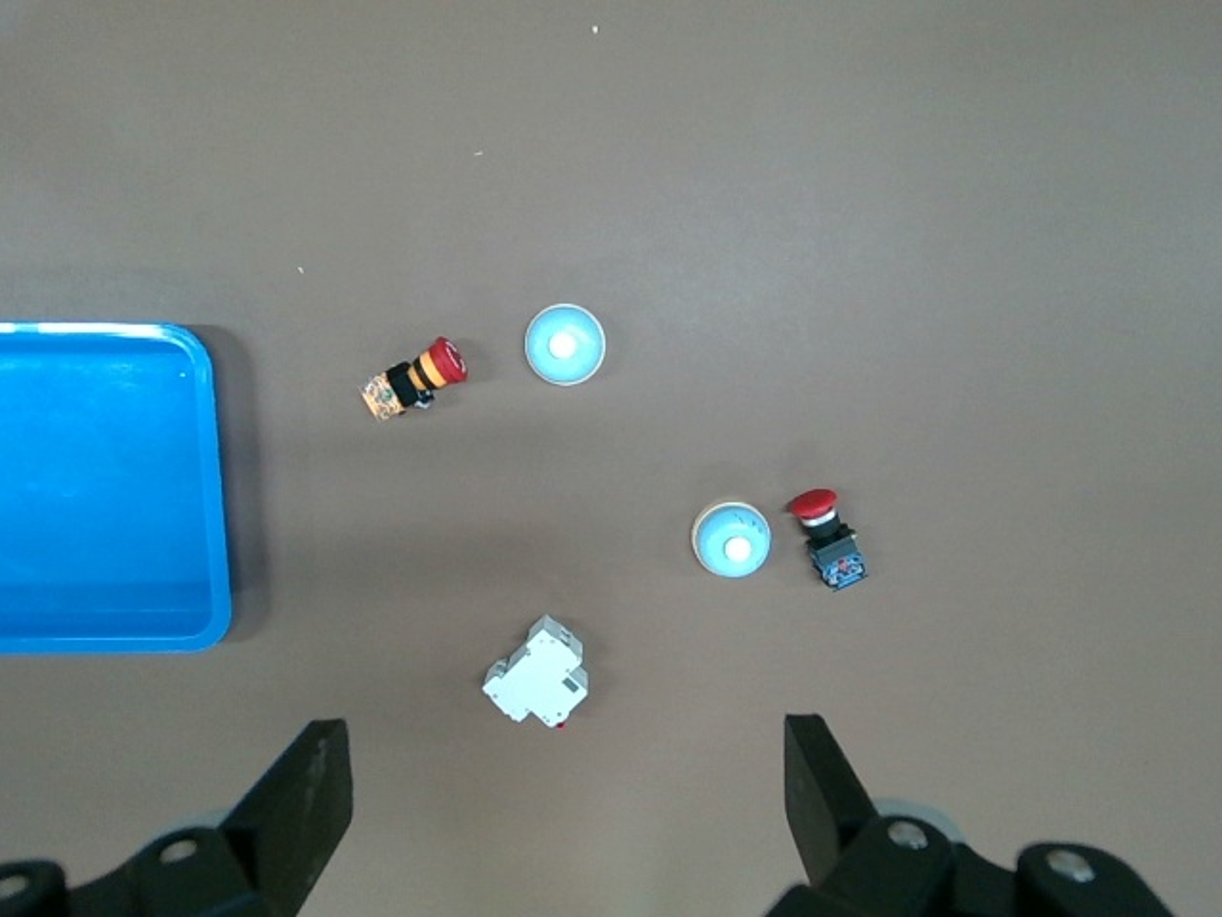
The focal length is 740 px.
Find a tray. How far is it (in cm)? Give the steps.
Position in the image: (111, 507)
Endpoints: (115, 325), (115, 650)
Size in the image = 650 - 325 = 325 px
Real size ≈ 25.8 cm
Distance from the camera = focal length * real size / size in the image = 740 * 25.8 / 325 = 58.7 cm
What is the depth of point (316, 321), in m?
0.586
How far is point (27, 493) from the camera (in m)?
0.600
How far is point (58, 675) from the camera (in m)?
0.627
